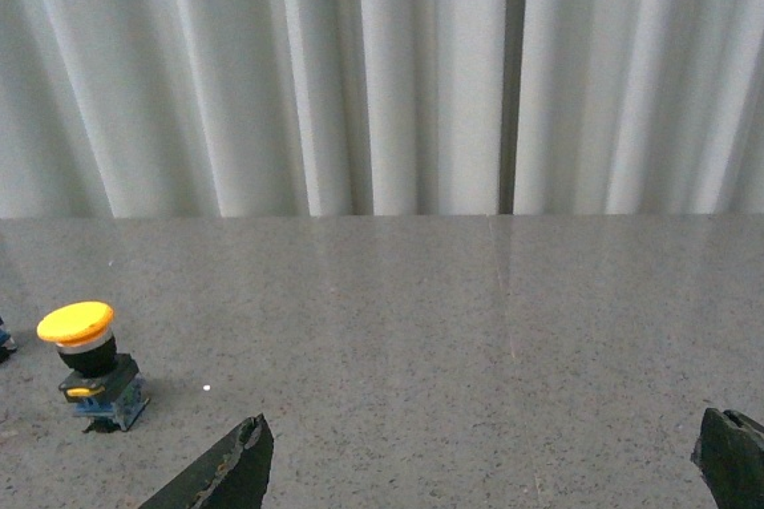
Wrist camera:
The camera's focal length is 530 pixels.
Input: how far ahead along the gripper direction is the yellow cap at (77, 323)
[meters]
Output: About 0.173 m.
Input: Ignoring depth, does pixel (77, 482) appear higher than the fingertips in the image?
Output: No.
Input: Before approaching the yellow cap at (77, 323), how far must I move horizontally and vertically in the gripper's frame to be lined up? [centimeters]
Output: Left by 20.3 cm, then down by 8.3 cm.
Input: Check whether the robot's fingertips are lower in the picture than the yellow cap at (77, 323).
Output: Yes.
